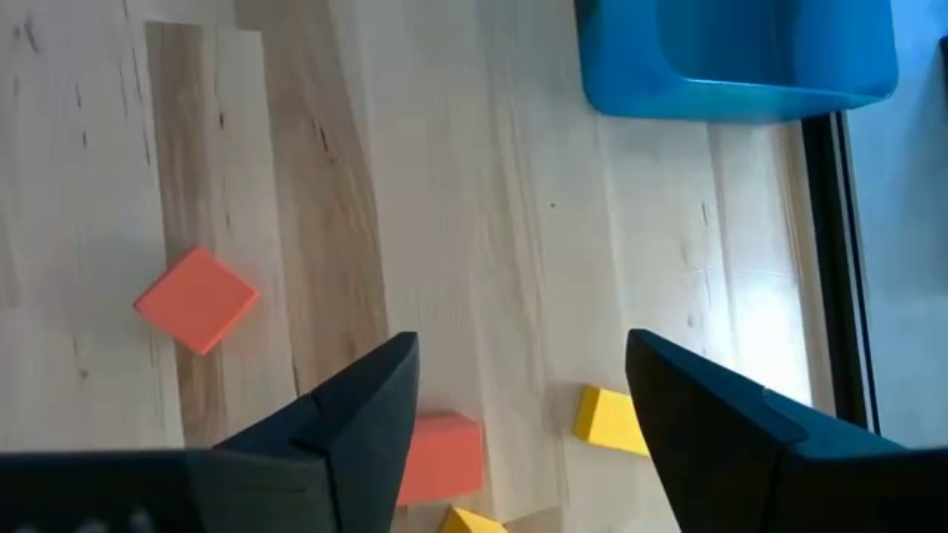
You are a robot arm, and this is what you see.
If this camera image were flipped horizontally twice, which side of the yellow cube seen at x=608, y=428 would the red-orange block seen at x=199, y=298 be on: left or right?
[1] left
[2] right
1
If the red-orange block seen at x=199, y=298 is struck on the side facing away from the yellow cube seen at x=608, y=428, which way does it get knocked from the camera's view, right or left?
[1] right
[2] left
1
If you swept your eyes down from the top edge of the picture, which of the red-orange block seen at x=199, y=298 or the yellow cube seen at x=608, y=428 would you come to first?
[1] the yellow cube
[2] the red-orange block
2
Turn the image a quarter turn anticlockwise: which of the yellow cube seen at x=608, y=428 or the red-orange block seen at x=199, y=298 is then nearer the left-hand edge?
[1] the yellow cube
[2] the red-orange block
2
